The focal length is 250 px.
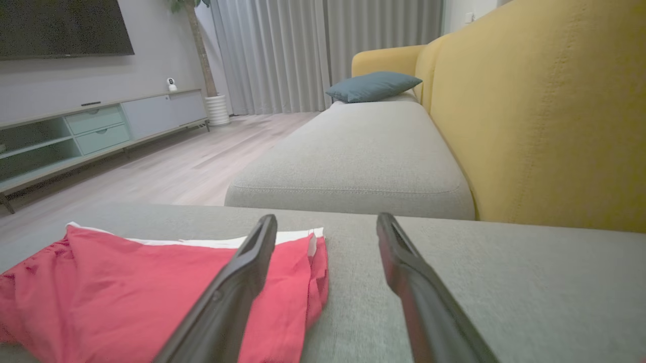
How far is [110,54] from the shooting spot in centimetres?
210.2

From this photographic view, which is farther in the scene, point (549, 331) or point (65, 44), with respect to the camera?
point (65, 44)

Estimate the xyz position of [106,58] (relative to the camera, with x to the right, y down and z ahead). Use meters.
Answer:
(-1.945, -1.293, 2.133)

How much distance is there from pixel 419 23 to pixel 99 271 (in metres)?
3.687

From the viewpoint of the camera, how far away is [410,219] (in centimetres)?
33.8

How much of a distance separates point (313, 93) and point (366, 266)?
3.687 metres

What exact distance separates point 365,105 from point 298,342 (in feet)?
4.291

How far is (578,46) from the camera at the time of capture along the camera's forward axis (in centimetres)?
28.0

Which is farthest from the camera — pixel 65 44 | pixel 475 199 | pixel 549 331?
pixel 65 44

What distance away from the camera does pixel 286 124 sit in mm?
2951

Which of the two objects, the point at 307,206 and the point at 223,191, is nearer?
the point at 307,206

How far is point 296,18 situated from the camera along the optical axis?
3.150 m

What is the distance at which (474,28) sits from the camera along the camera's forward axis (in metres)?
0.653

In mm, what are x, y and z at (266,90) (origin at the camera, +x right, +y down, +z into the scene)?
(-855, -1669, 3701)

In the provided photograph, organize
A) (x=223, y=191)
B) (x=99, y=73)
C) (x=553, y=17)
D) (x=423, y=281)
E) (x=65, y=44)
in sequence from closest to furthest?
(x=423, y=281) < (x=553, y=17) < (x=223, y=191) < (x=65, y=44) < (x=99, y=73)

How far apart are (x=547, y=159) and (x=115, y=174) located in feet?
7.996

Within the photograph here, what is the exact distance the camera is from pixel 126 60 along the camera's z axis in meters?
2.311

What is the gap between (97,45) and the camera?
199.1cm

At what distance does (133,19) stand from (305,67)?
1937 mm

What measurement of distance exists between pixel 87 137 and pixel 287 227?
2.290 metres

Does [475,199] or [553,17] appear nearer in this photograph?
[553,17]

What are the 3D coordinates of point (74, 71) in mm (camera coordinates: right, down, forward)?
(-2021, -1063, 1905)

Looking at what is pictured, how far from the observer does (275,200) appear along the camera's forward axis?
544mm
